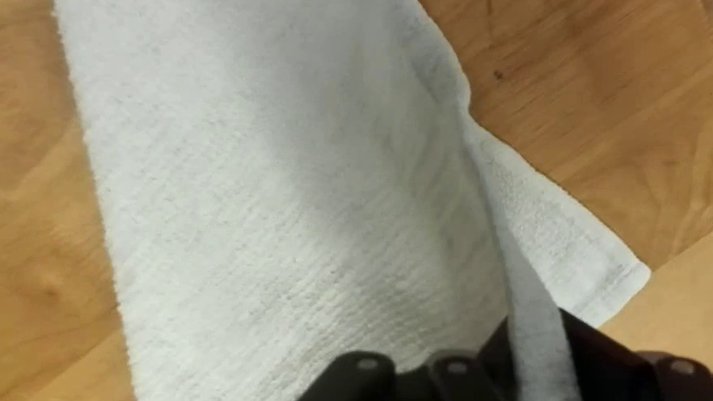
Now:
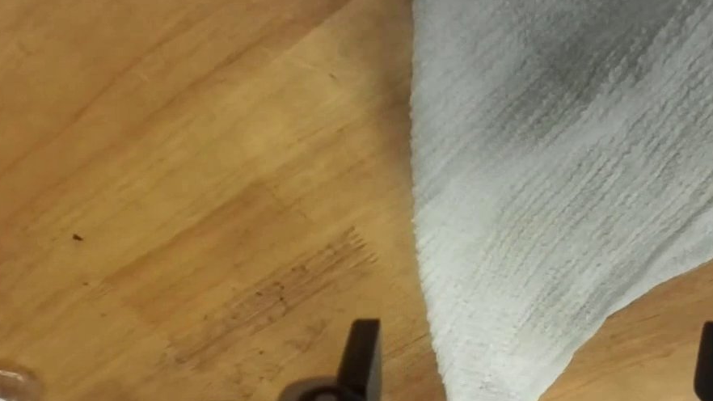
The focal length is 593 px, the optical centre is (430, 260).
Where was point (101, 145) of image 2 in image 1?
out of view
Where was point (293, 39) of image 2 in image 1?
[43, 384]
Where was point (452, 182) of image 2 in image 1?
out of view
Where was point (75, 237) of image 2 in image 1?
out of view
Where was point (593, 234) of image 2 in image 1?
out of view
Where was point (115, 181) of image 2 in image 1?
out of view
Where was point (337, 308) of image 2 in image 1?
out of view
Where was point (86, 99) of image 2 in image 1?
out of view
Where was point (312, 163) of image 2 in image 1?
out of view
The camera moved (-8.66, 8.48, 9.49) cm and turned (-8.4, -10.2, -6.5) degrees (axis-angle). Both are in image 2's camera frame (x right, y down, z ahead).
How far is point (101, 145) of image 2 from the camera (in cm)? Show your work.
Match in image 1: out of view, so can't triangulate
Depth by eye ≈ 26.5 cm
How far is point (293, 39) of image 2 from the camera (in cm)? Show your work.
Match in image 1: (43, 384)
Lens distortion: small
Without the rotation = (43, 384) rotated by (8.4, 10.2, 6.5) degrees = (178, 254)
Parallax in y = 254 - 39 = 215 px
Pixels from centre = 254 - 260 = -6 px
Depth = (focal length · move down - pixels from centre · move ahead) / parallax = (593 · 8.48 - (-6) · 9.49) / 215 = (5028.64 - (-56.94)) / 215 = 5085.58 / 215 = 23.7 cm
